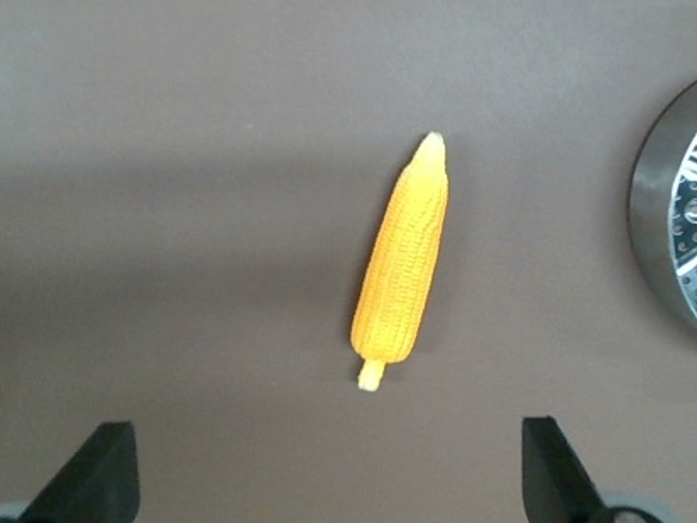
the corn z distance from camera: 502 millimeters
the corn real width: 47 millimeters
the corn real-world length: 214 millimeters
